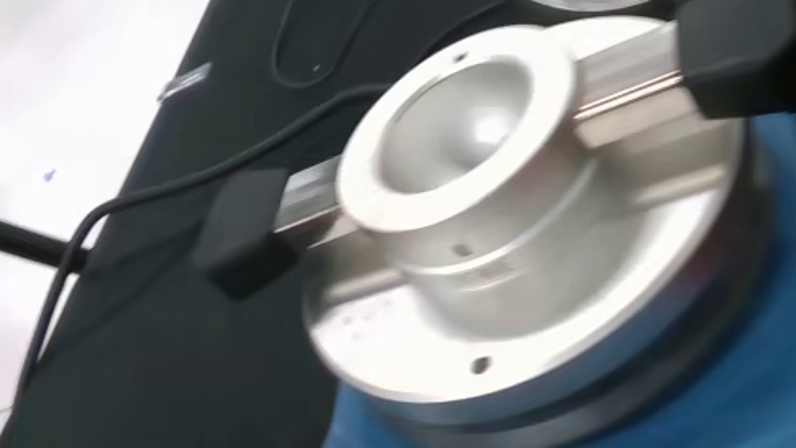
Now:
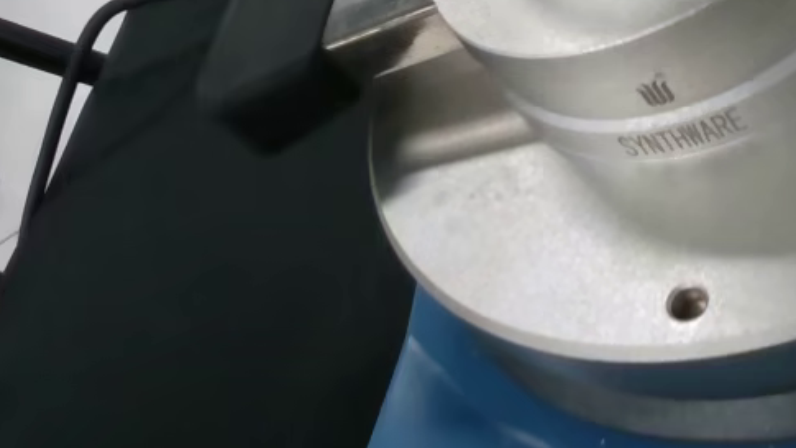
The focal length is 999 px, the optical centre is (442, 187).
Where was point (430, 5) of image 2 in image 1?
[339, 204]
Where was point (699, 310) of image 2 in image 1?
[487, 368]
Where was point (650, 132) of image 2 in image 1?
[463, 272]
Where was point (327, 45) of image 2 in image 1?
[277, 229]
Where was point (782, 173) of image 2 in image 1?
[532, 291]
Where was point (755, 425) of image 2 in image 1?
[531, 442]
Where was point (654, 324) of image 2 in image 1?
[464, 377]
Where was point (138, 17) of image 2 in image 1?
[119, 219]
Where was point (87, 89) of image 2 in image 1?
[75, 278]
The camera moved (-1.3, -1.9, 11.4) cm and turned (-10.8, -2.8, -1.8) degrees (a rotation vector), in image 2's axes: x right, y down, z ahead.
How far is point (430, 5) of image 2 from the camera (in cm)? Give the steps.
Match in image 1: (339, 204)
Lens distortion: small
Without the rotation = (339, 204) rotated by (10.8, 2.8, 1.8) degrees = (390, 12)
Disparity in x = 390 − 430 = -40 px
Pixels from centre = 390 − 442 = -52 px
Depth = (focal length × move right − pixels from centre × move ahead) / disparity = (999 × (-1.3) − (-52) × 11.4) / (-40) = (-1298.7 − (-592.8)) / (-40) = -705.9 / (-40) = 17.6 cm
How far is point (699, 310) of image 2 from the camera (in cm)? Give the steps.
Match in image 1: (487, 368)
Lens distortion: small
Without the rotation = (487, 368) rotated by (10.8, 2.8, 1.8) degrees = (532, 180)
Disparity in x = 532 − 699 = -167 px
Pixels from centre = 532 − 442 = 90 px
Depth = (focal length × move right − pixels from centre × move ahead) / disparity = (999 × (-1.3) − 90 × 11.4) / (-167) = (-1298.7 − 1026) / (-167) = -2324.7 / (-167) = 13.9 cm
